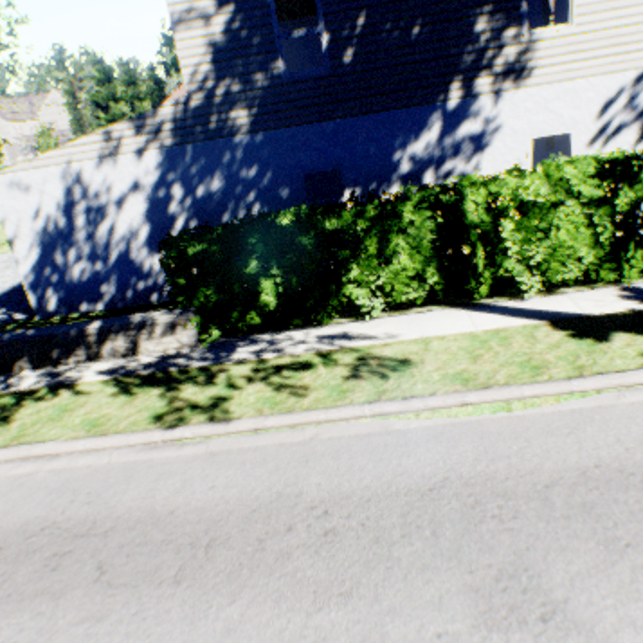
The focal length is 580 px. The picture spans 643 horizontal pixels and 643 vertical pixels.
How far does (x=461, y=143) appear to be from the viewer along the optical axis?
12.5m

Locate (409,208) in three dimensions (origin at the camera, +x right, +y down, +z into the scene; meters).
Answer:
(1.56, -1.99, 10.13)

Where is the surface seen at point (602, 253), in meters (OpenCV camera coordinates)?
(4.85, -1.18, 9.89)

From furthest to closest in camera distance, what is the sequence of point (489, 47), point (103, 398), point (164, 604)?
point (489, 47)
point (103, 398)
point (164, 604)

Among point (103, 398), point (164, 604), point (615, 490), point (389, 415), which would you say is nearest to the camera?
point (164, 604)

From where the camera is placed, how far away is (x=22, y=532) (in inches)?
258

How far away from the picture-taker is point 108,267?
1391 cm

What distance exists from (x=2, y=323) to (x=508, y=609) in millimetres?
14063

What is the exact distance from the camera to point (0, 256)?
24019mm

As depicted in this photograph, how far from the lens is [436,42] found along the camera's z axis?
11.8 metres

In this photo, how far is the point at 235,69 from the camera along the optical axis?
12180 mm

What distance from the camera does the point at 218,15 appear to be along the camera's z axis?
465 inches

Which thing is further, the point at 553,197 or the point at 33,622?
the point at 553,197

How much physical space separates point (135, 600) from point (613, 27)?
1301cm

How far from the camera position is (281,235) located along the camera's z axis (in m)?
10.3

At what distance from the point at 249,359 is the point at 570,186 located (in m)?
6.24

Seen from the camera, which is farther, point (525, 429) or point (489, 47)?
point (489, 47)

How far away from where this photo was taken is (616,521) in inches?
206

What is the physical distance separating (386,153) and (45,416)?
8530mm

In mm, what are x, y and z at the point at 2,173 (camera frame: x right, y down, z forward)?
(-7239, -3353, 13192)

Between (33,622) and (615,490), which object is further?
(615,490)

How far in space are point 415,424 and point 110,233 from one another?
941cm

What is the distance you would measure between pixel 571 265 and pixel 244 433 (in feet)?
20.8
